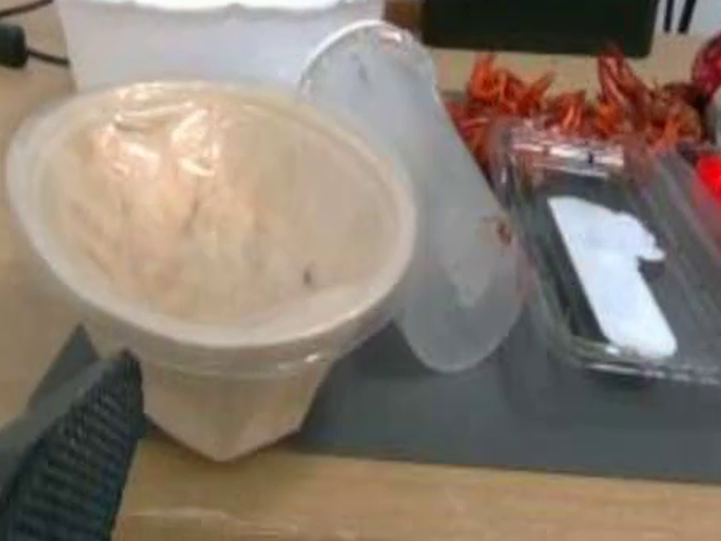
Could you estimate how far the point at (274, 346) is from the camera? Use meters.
0.212 m

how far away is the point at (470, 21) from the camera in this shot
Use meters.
0.714 m

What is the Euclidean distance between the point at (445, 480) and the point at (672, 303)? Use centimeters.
14.0 cm

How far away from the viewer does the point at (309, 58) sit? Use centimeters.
37.8 cm

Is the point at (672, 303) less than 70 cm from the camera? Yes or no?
yes

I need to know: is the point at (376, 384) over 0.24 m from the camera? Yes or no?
yes

